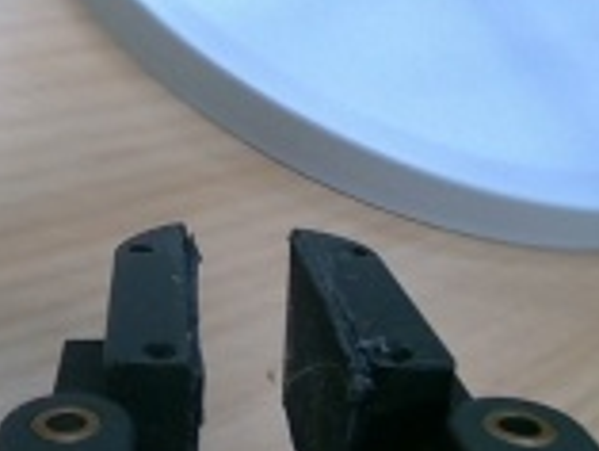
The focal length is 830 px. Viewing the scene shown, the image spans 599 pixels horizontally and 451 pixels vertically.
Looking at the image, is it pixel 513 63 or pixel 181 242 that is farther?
pixel 513 63

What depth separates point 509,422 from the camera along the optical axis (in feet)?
0.253

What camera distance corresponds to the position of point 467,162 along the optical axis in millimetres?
174

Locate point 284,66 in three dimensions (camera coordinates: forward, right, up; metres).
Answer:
(0.173, -0.004, 0.032)

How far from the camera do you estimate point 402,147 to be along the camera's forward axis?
0.168 metres

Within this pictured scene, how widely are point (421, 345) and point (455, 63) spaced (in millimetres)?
130

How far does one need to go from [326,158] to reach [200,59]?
31 millimetres

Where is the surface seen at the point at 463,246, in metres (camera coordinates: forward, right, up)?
(0.174, 0.032, -0.005)

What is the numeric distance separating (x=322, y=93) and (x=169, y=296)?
0.093 m

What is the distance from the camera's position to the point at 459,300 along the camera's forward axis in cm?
16.4

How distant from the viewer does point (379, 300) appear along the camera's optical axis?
0.088 m

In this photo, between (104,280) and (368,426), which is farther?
(104,280)

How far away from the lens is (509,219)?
17.4cm

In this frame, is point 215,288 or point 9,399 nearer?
point 9,399

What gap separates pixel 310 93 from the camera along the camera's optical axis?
0.169m

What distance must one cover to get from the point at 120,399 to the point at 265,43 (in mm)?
115

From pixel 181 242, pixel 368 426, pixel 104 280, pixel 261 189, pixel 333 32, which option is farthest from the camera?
pixel 333 32

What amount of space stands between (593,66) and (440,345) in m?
0.157

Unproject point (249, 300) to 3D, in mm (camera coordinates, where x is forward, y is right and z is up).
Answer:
(145, -9, -13)

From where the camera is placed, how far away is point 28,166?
14.5 centimetres

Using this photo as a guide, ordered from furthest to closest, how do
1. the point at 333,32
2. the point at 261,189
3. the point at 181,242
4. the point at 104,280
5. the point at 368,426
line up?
1. the point at 333,32
2. the point at 261,189
3. the point at 104,280
4. the point at 181,242
5. the point at 368,426

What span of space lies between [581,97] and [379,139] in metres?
0.064

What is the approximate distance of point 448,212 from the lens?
17.1 centimetres
